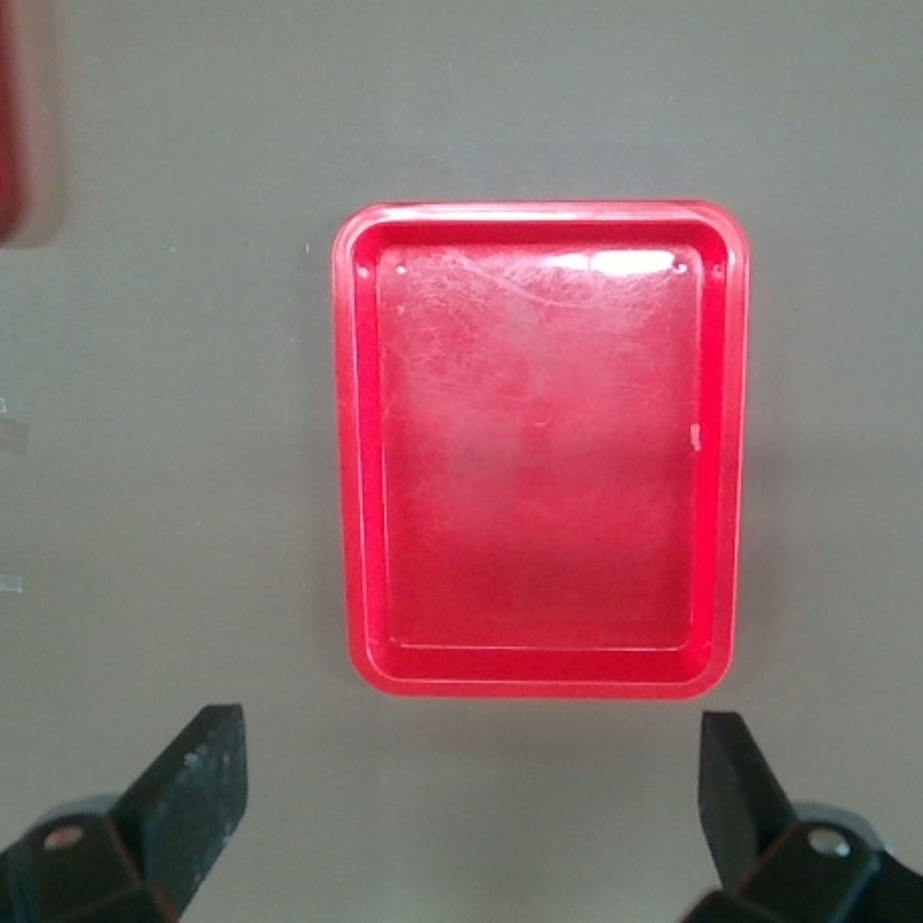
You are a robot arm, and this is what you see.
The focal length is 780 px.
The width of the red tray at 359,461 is 26.7 cm.
